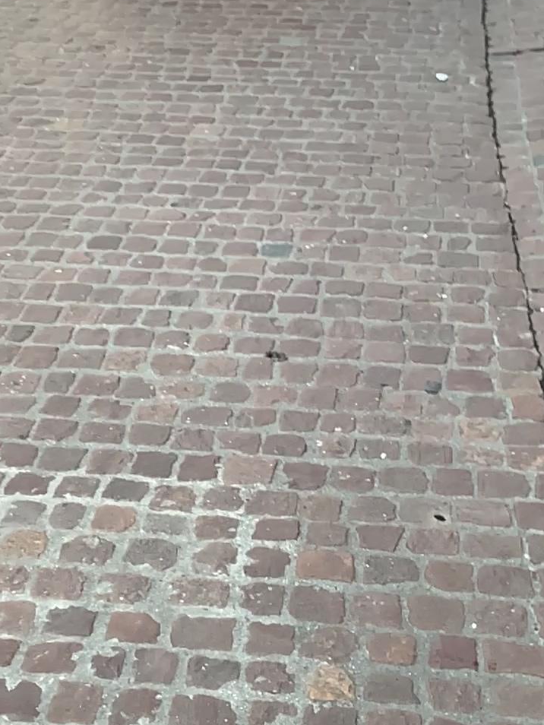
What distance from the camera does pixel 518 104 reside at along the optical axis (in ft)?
15.3

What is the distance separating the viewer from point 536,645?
2.10 m

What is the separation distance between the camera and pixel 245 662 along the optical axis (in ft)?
6.74

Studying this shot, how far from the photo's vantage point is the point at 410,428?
2711 mm

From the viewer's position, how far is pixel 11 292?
332 centimetres

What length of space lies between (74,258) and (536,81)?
2262 mm

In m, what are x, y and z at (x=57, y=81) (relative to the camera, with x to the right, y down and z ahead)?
(-0.87, -1.13, 4.95)

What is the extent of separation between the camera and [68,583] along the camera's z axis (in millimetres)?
2241

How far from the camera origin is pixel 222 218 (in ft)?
12.3

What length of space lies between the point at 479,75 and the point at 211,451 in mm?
2845

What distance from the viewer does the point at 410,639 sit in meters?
2.11

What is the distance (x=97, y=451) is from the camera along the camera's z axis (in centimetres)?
264

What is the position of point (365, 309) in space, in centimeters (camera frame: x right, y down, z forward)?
(24, -14, 323)

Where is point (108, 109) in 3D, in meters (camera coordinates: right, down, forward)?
(-0.62, -0.95, 4.64)
